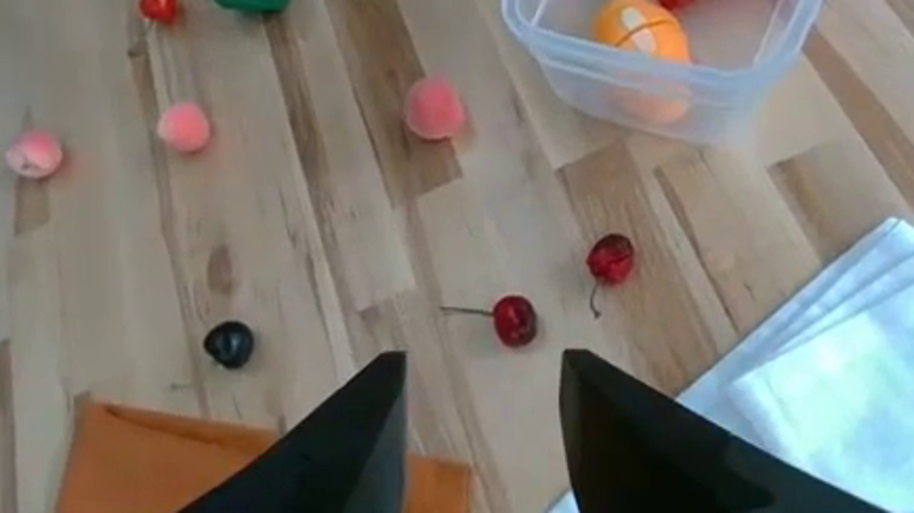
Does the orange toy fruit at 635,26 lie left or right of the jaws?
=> right
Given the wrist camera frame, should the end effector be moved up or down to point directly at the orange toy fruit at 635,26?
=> up
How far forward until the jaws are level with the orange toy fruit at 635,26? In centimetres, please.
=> 24.8
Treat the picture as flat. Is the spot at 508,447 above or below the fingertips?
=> below
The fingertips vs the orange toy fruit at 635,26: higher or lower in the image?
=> lower
